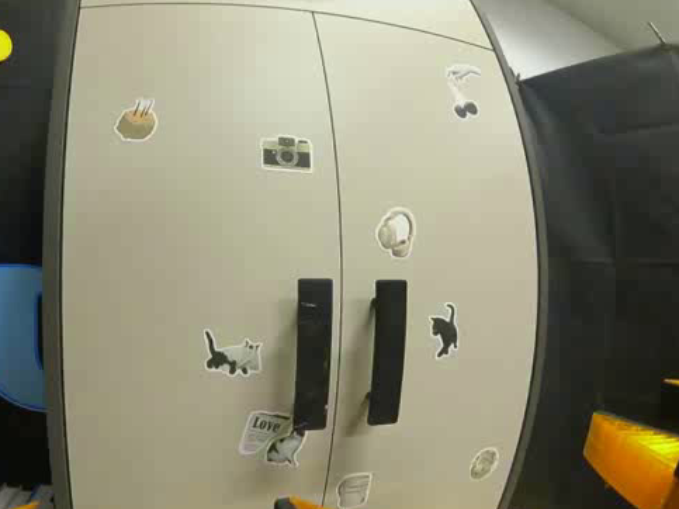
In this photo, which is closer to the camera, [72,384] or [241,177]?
[72,384]

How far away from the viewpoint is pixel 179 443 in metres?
0.364

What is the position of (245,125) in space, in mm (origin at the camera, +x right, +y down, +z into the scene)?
(-84, -144, 420)

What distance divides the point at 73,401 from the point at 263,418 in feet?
0.592

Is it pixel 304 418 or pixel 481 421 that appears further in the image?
pixel 481 421

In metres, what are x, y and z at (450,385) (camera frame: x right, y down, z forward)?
(0.132, 0.155, 0.473)

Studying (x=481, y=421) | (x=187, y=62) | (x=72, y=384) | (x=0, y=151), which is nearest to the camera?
(x=72, y=384)

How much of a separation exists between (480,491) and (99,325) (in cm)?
50.8

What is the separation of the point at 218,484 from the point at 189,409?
9.7 cm

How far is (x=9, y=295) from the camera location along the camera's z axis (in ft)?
2.031

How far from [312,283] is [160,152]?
0.194 meters

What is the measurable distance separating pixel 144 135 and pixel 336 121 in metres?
0.196

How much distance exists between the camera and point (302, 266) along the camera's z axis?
1.384ft

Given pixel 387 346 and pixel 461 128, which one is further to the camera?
pixel 461 128

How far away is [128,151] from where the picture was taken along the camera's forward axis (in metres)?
0.373

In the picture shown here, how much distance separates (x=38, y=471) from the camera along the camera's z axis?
60.6 centimetres

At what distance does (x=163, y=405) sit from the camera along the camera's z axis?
36.2 centimetres

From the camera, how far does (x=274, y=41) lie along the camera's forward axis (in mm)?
449

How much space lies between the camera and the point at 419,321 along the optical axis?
463 mm

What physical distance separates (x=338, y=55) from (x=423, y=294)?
1.006 feet

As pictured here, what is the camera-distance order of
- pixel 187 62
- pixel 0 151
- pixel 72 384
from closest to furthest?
pixel 72 384, pixel 187 62, pixel 0 151

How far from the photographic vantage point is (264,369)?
1.310 feet

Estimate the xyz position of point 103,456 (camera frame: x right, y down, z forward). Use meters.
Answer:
(-0.206, 0.216, 0.336)
